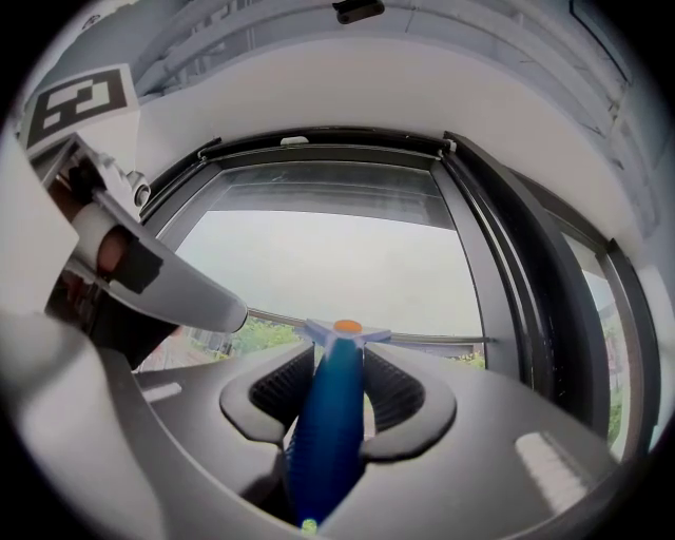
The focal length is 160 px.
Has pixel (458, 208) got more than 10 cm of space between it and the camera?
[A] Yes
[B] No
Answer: A
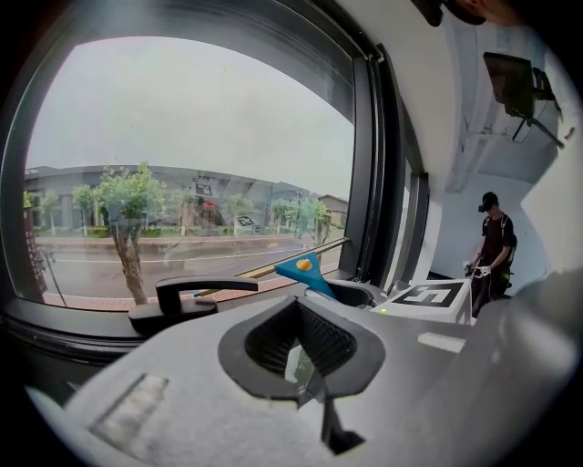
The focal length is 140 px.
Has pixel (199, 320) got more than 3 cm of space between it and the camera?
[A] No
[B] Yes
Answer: B
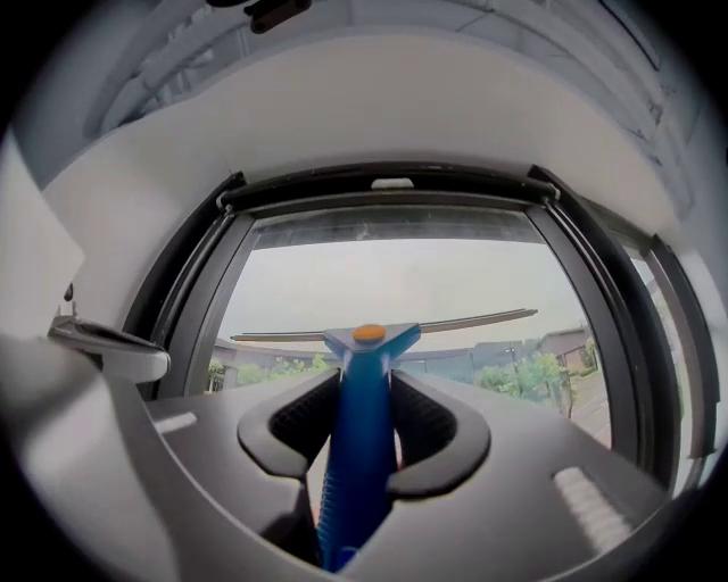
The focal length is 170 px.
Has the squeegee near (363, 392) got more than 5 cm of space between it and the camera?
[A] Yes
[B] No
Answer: A
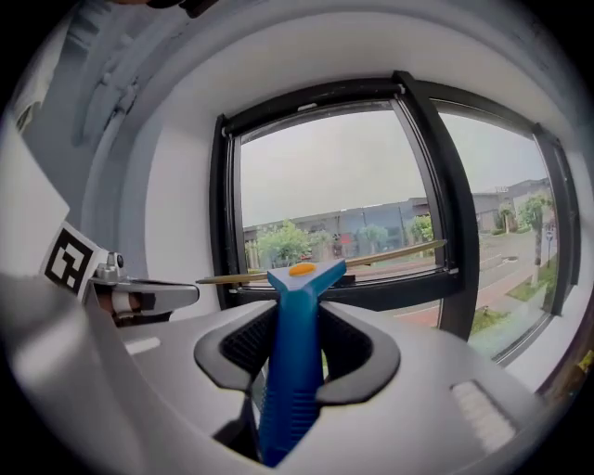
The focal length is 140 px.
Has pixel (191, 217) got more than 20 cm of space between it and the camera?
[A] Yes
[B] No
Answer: A
